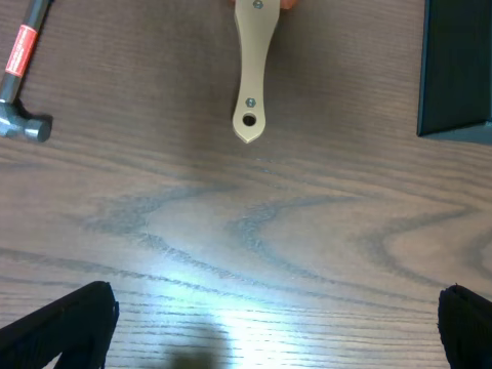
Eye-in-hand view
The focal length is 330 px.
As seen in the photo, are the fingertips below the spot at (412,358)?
no
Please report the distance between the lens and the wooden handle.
roughly 25.3 cm
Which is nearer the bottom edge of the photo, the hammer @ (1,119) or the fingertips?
the fingertips
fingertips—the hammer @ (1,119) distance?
roughly 24.3 cm
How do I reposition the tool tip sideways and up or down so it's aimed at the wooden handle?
1.5 cm left, 6.6 cm up
